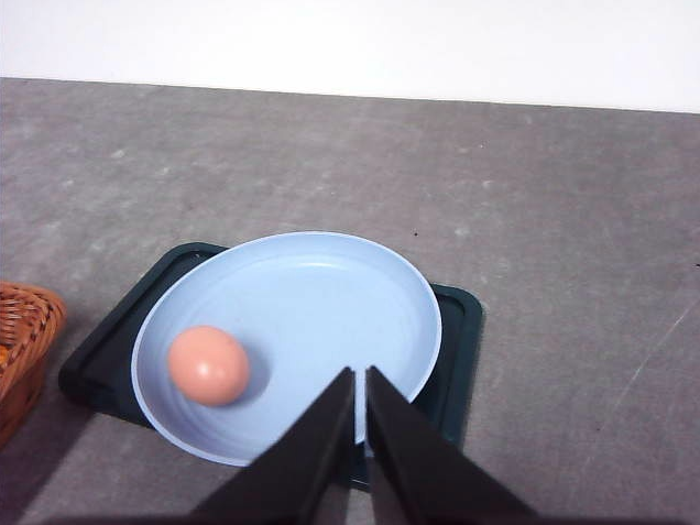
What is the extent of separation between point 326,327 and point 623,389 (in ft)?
0.647

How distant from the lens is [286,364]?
33.5cm

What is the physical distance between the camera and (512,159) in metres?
0.536

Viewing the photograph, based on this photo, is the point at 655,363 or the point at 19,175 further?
the point at 19,175

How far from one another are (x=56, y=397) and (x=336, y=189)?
0.301 metres

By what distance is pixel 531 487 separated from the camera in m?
0.271

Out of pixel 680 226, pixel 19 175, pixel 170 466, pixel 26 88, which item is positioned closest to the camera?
pixel 170 466

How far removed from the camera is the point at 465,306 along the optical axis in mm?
364

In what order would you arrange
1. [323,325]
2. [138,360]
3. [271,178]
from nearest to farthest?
[138,360] → [323,325] → [271,178]

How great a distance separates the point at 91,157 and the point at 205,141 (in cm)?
13.0

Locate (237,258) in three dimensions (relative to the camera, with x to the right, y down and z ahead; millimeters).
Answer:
(-88, -3, 391)

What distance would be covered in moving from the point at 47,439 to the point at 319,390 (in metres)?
0.169

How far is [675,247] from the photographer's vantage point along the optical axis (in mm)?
413

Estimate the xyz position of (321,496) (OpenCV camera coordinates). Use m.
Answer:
(-0.004, 0.033, 0.071)

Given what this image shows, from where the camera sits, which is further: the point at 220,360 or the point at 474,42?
the point at 474,42

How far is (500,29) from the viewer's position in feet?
1.943

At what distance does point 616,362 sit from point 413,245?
18.0 centimetres

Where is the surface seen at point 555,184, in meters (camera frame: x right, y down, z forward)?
(0.204, -0.078, 0.494)

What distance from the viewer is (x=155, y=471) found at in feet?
0.954

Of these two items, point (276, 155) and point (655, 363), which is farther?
point (276, 155)

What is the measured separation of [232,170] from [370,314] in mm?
278

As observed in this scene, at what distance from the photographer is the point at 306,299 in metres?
0.376

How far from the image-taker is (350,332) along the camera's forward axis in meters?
0.350
